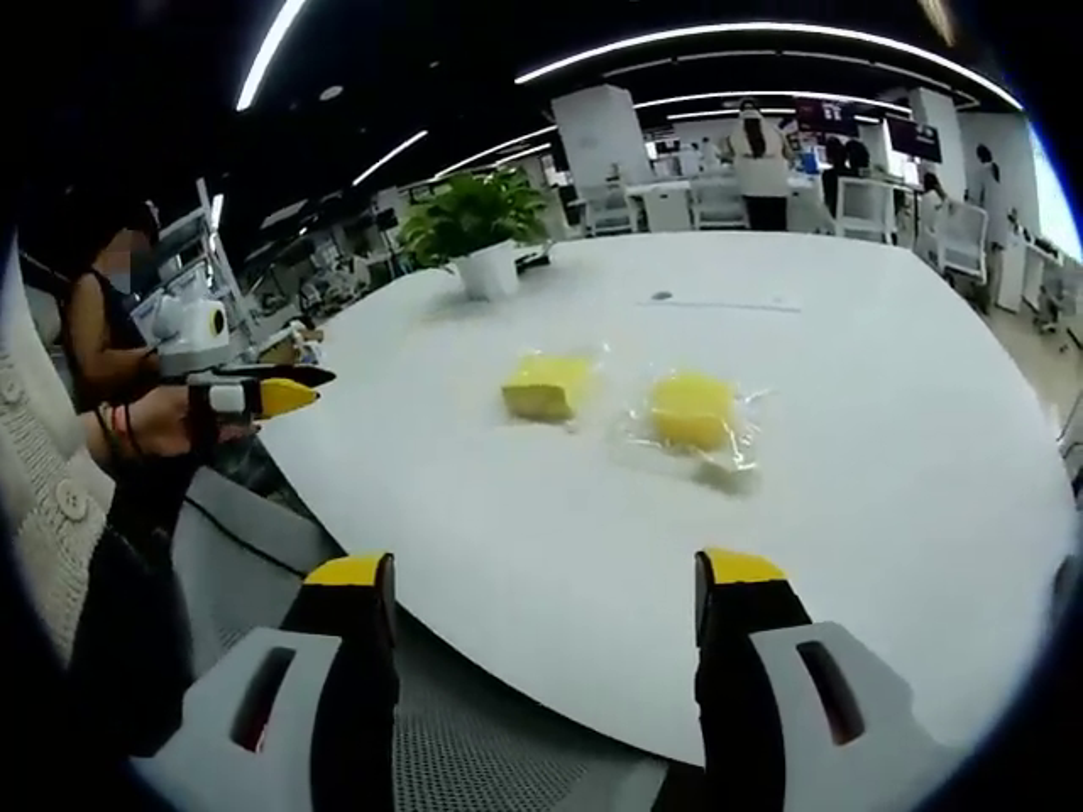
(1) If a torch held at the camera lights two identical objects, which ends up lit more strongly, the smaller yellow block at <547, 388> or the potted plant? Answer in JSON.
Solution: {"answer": "the smaller yellow block"}
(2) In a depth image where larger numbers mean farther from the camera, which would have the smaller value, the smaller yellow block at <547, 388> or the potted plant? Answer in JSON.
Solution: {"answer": "the smaller yellow block"}
